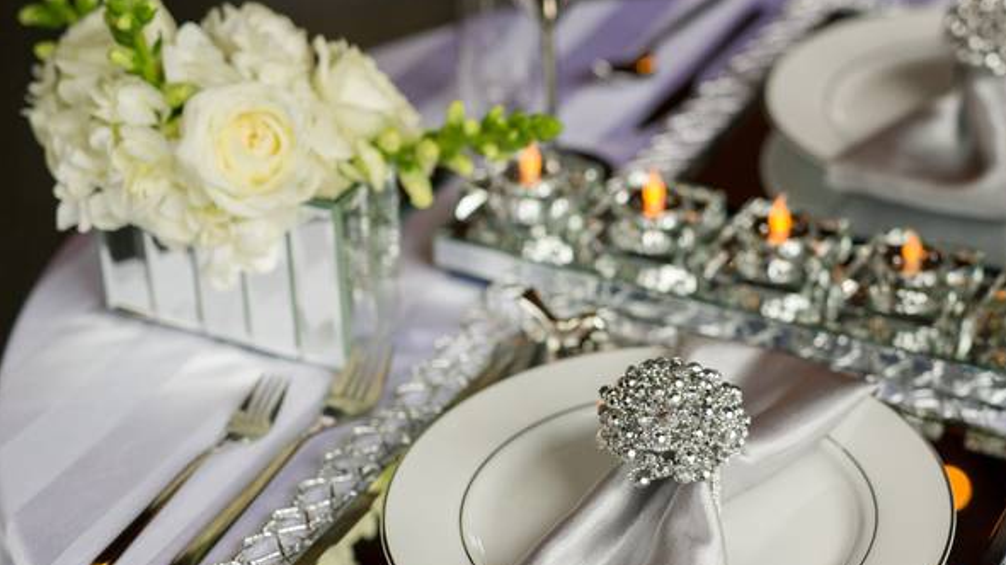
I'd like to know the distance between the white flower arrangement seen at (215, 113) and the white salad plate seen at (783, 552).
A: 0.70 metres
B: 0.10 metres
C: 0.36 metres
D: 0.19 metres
C
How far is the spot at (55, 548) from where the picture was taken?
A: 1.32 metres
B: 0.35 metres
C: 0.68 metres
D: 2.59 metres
A
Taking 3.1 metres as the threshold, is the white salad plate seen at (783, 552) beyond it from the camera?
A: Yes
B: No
B
